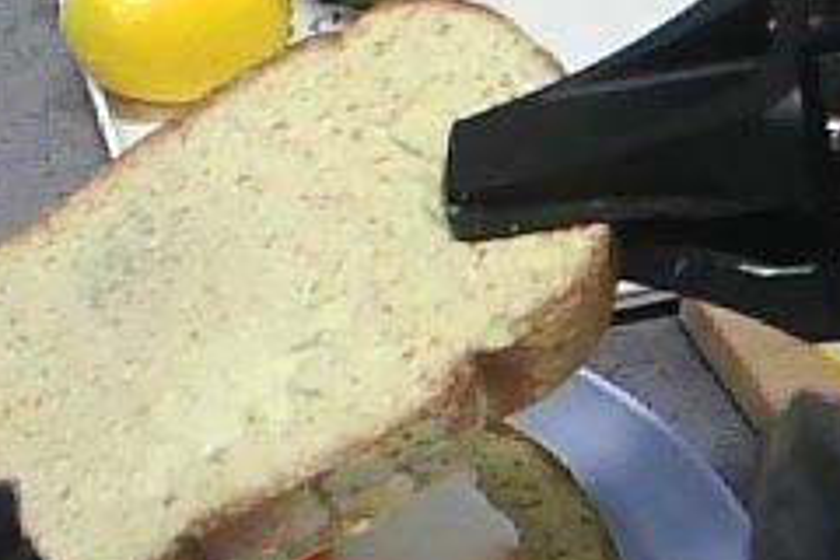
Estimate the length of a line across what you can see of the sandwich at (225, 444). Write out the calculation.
Physical size: about 10.3 cm
Edges: (7, 481), (549, 390)
Apparent size = sqrt((549 - 7)^2 + (481 - 390)^2) = 550 px
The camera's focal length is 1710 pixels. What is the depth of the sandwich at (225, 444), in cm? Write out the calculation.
Distance = focal length * physical size / apparent size = 1710 * 10.3 / 550 = 32.0 cm
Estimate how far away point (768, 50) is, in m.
0.300
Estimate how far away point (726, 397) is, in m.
0.478
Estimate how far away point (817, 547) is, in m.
0.099
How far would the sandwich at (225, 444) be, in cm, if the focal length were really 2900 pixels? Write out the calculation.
Distance = focal length * physical size / apparent size = 2900 * 10.3 / 550 = 54.3 cm
